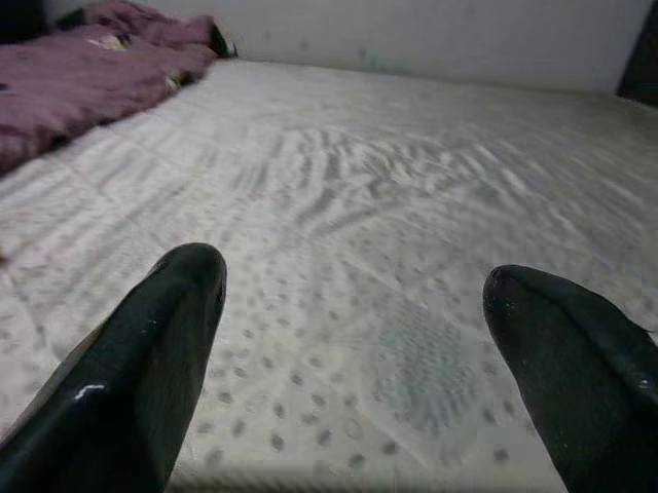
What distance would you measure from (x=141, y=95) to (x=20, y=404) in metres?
0.633

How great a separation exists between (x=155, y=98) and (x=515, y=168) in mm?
607

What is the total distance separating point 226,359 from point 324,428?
0.228ft

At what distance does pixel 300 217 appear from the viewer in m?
0.399

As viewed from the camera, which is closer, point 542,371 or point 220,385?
point 542,371

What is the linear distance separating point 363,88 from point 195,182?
692mm

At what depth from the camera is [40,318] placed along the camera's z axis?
0.255m

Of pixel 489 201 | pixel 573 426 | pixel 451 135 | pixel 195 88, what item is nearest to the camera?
pixel 573 426

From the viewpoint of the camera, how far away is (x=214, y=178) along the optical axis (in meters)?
0.465

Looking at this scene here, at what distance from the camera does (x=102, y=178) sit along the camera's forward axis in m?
0.440

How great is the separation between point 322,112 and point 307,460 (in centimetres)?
67.2

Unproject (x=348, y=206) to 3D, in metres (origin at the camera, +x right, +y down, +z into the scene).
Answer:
(0.017, -0.040, 0.426)

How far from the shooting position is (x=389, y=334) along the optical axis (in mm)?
265

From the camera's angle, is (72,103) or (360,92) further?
(360,92)

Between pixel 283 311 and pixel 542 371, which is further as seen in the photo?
pixel 283 311

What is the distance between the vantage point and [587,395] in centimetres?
6.6

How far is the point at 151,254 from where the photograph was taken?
325 millimetres

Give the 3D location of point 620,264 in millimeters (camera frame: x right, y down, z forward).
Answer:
(261, 17, 374)

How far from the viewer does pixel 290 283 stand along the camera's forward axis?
0.304 m

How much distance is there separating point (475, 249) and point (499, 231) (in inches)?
2.13

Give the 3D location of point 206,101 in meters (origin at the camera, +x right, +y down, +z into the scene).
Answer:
(-0.232, -0.269, 0.770)

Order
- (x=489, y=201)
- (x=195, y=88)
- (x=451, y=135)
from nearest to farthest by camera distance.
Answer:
(x=489, y=201)
(x=451, y=135)
(x=195, y=88)

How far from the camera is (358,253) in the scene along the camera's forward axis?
1.138 feet
